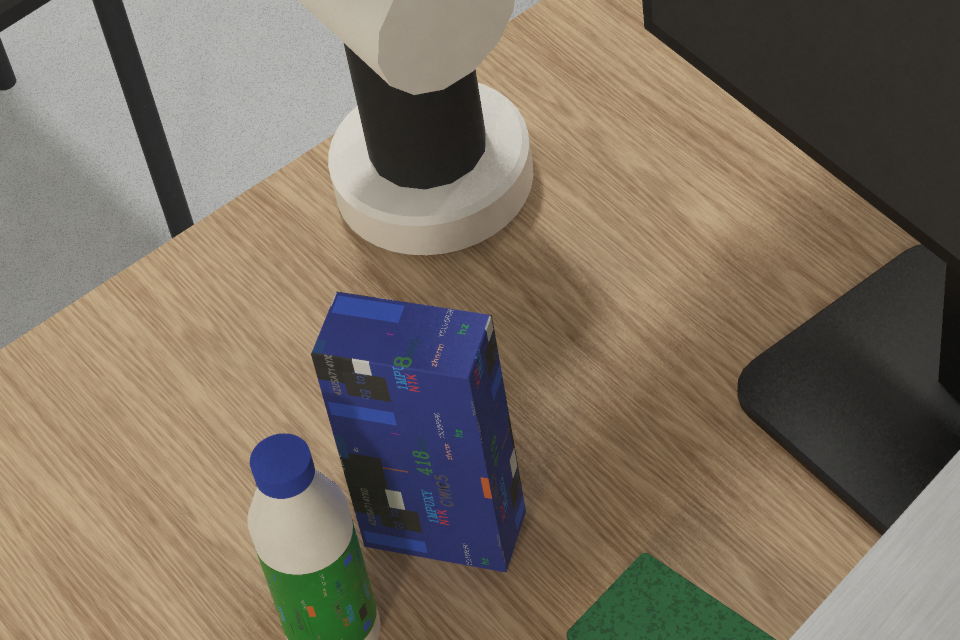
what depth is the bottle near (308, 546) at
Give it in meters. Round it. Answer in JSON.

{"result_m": 1.1}

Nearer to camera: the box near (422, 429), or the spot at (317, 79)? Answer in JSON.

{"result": "box near (422, 429)"}

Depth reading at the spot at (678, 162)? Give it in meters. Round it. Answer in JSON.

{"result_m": 1.4}

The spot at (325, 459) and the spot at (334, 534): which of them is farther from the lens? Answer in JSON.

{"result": "spot at (325, 459)"}

